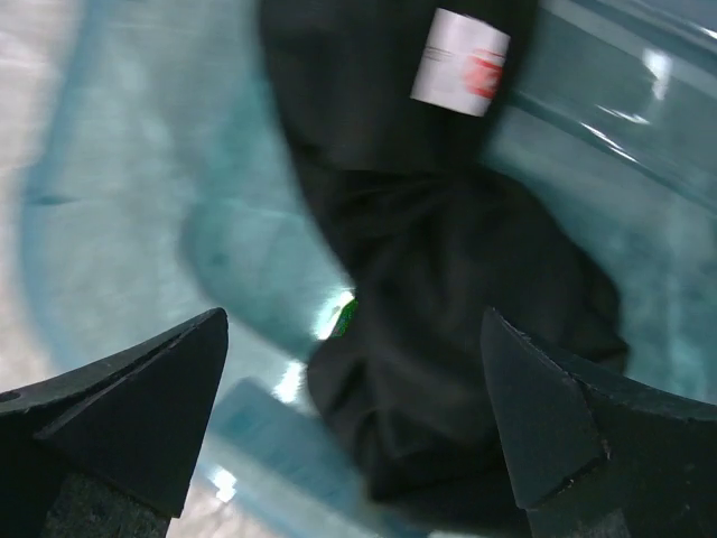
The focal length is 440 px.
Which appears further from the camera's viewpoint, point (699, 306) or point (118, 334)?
point (118, 334)

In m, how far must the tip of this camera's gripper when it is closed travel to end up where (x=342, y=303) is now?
0.110

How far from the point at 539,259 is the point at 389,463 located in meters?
0.118

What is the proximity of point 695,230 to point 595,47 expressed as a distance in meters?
0.101

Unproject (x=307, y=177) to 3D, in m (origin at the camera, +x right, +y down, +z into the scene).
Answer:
(-0.026, -0.038, 0.189)

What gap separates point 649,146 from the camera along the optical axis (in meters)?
0.211

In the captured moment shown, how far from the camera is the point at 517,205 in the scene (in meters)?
0.211

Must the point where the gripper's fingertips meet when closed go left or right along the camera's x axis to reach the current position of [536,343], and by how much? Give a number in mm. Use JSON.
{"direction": "right", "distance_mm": 47}

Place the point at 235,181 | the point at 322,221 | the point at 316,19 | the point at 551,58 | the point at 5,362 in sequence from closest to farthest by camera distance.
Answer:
the point at 316,19, the point at 322,221, the point at 551,58, the point at 235,181, the point at 5,362

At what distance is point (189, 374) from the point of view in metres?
0.119

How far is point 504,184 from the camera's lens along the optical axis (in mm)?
216

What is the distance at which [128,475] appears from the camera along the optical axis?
3.50 inches

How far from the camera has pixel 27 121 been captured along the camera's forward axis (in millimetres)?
291

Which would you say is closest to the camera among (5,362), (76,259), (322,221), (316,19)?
(316,19)

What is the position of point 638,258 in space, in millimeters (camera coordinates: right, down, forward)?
(136, -4, 219)

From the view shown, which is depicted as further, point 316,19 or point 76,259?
point 76,259

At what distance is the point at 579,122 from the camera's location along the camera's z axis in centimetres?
21.6

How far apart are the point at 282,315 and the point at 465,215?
0.421 feet

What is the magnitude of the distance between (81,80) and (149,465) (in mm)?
277

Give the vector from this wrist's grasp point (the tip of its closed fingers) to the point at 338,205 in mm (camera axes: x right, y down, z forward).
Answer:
(-7, -44, 36)

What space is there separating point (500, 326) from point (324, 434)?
0.454 feet

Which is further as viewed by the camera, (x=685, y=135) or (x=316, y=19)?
(x=685, y=135)

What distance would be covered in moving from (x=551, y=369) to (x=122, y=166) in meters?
0.284

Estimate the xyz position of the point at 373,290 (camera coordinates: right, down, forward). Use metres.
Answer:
(0.003, 0.011, 0.200)

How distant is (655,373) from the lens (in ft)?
0.741

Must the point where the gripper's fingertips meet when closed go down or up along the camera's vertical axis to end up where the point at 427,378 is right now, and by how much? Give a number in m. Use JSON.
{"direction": "down", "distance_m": 0.031}

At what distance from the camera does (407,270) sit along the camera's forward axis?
20.0 centimetres
